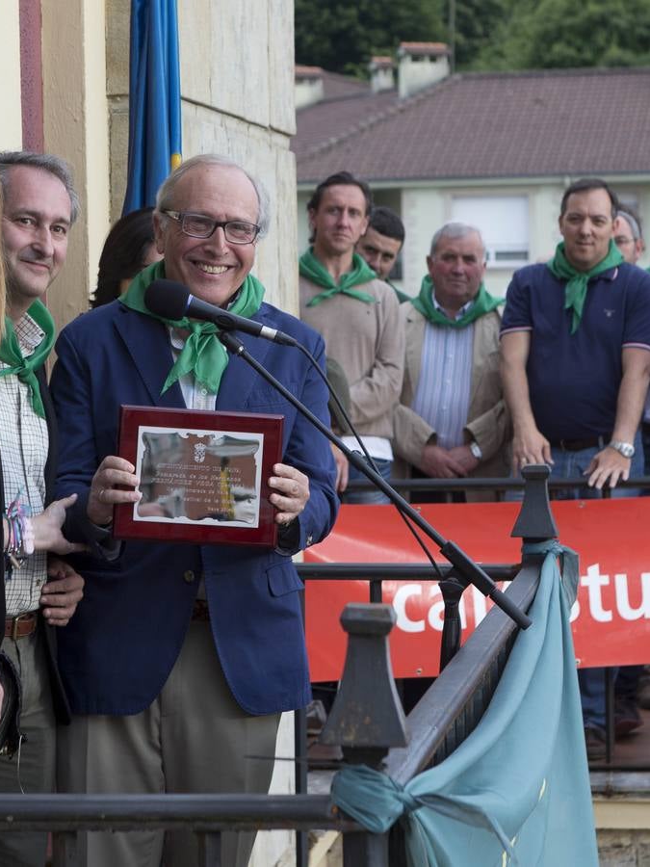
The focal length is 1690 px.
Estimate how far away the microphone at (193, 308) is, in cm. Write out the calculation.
Edges: (145, 292), (298, 343)
Actual size across the line of sight ~ 30.9 cm
Size in pixels = sqrt((298 - 145)**2 + (343 - 292)**2) = 161 px
Distance from the camera = focal length * actual size / size in pixels = 1690 * 30.9 / 161 = 324.4 cm
